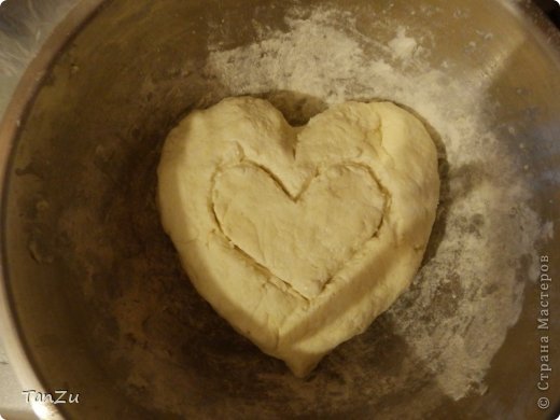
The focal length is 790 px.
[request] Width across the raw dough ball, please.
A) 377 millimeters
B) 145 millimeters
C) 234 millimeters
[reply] B
